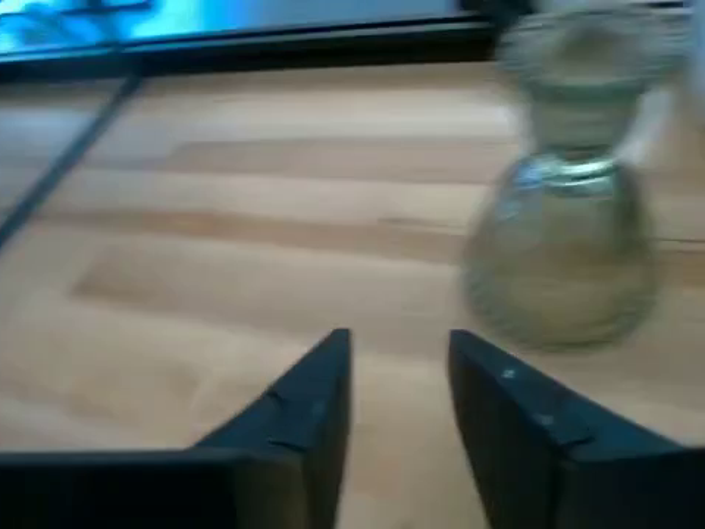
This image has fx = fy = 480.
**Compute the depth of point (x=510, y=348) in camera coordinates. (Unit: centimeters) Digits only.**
17.0

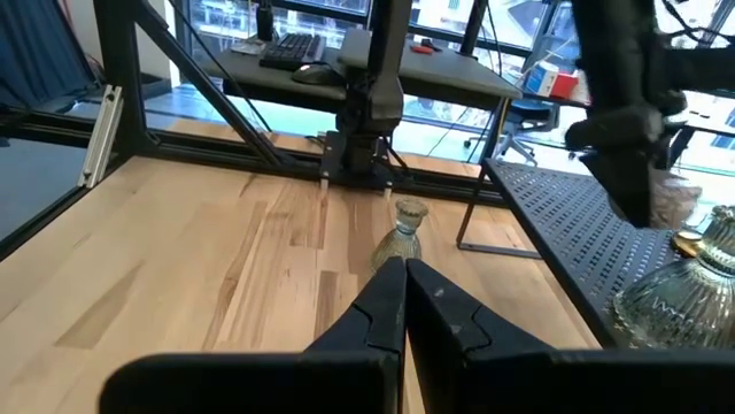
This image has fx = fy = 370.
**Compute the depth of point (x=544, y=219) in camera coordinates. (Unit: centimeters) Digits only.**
37.1

